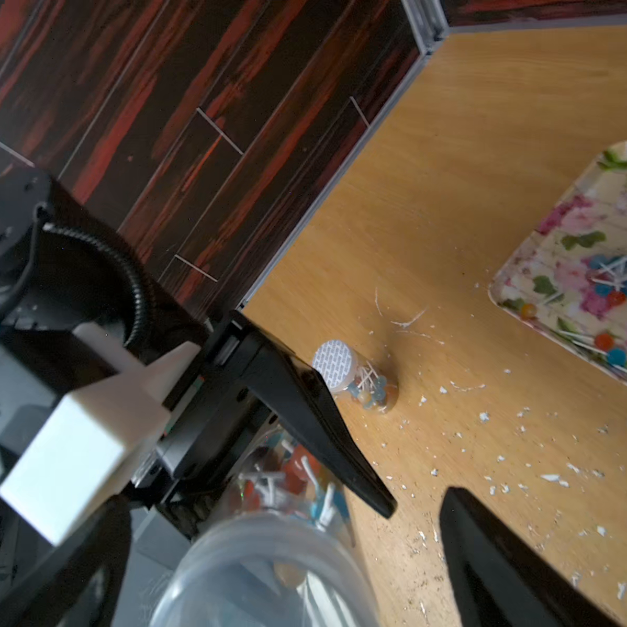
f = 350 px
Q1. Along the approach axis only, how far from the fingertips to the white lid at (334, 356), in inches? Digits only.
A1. 10.5

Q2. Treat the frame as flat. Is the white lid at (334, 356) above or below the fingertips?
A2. above

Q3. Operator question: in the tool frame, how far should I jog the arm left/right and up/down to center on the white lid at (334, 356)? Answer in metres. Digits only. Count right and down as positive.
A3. 0.058, 0.128

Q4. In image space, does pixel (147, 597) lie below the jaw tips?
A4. yes

